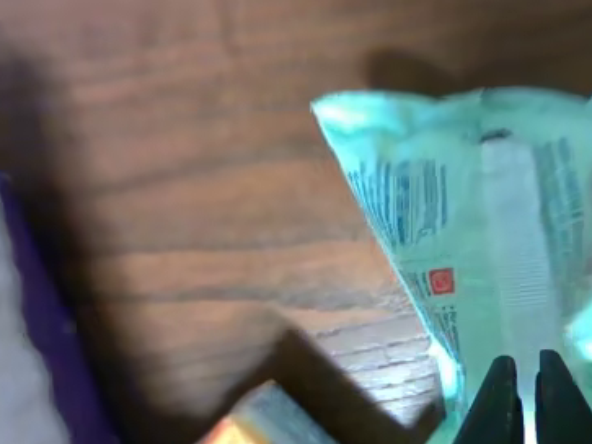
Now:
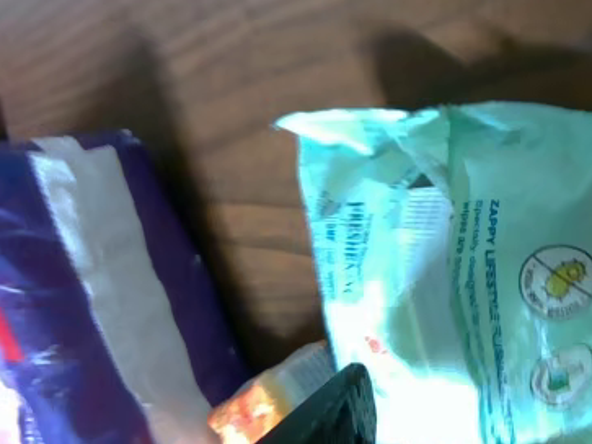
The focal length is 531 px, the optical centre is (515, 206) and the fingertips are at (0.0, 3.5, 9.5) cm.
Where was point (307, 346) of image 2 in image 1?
[254, 389]
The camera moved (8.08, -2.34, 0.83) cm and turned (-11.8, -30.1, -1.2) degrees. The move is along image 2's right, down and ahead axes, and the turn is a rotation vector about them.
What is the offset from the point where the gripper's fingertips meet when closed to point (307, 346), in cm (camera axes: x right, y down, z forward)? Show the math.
Match in image 1: (254, 389)
Lens distortion: small
With the camera's turn undone = (254, 389) rotated by (11.8, 30.1, 1.2) degrees = (554, 257)
Disparity in x = 554 - 307 = 247 px
Pixels from centre = 554 - 515 = 39 px
Depth = (focal length * move right - pixels from centre * move ahead) / disparity = (531 * 8.08 - 39 * 0.83) / 247 = (4290.48 - 32.37) / 247 = 4258.11 / 247 = 17.2 cm
Right of the camera = (x - centre x) * depth / focal length = (307 - 515) * 17.2 / 531 = -6.7 cm
Down from the camera = (y - centre y) * depth / focal length = (346 - 206) * 17.2 / 531 = 4.5 cm
From the fingertips = (right, down, depth) - fingertips = (-6.7, 4.5, 17.2) - (0.0, 3.5, 9.5) = (-6.7, 1.0, 7.7) cm
Between the fingers? no
